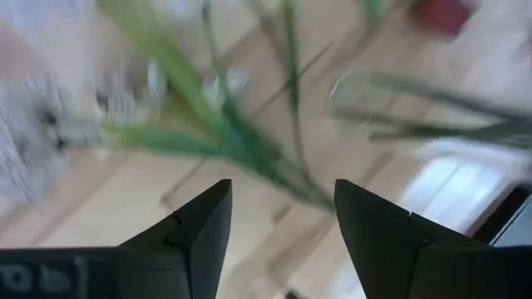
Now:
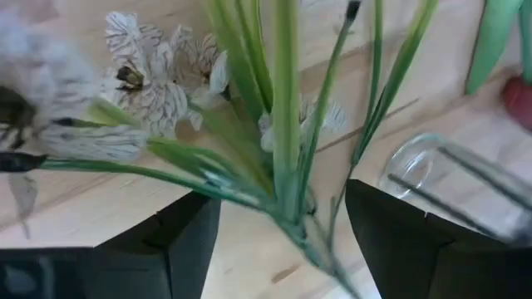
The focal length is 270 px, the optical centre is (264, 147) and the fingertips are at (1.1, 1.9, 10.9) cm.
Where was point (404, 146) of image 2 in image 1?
[335, 87]
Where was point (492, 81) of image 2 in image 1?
[393, 11]
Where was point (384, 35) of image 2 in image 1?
[267, 13]
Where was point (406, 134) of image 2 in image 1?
[332, 77]
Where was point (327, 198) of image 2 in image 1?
[289, 142]
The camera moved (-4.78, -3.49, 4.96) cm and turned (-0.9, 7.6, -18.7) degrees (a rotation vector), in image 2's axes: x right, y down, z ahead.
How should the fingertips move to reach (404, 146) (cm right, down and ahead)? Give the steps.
Match in image 1: (335, 87)
Lens distortion: small
Corrected for the turn = (335, 87) rotated by (0.9, -7.6, 18.7) degrees = (314, 104)
Shift in x = 314 - 404 = -90 px
Pixels from centre = 314 - 264 = 50 px
Depth = (focal length × move right - pixels from centre × move ahead) / shift = (270 × (-4.78) - 50 × 4.96) / (-90) = (-1290.6 - 248) / (-90) = -1538.6 / (-90) = 17.1 cm
Right of the camera = (x - centre x) × depth / focal length = (404 - 264) × 17.1 / 270 = 8.9 cm
Down from the camera = (y - centre y) × depth / focal length = (146 - 147) × 17.1 / 270 = -0.1 cm
Offset = (right, down, depth) - fingertips = (8.9, -0.1, 17.1) - (1.1, 1.9, 10.9) = (7.8, -2.0, 6.2) cm
Would closing now pinch that exact spot? no
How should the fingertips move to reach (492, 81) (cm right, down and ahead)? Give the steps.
Match in image 1: (393, 11)
Lens distortion: small
Corrected for the turn = (393, 11) rotated by (0.9, -7.6, 18.7) degrees = (387, 55)
Shift in x = 387 - 492 = -105 px
Pixels from centre = 387 - 264 = 123 px
Depth = (focal length × move right - pixels from centre × move ahead) / shift = (270 × (-4.78) - 123 × 4.96) / (-105) = (-1290.6 - 610.08) / (-105) = -1900.68 / (-105) = 18.1 cm
Right of the camera ≈ 15.5 cm
Down from the camera ≈ -4.5 cm
Offset = (right, down, depth) - fingertips = (15.5, -4.5, 18.1) - (1.1, 1.9, 10.9) = (14.4, -6.4, 7.2) cm
Would closing now pinch that exact spot? no
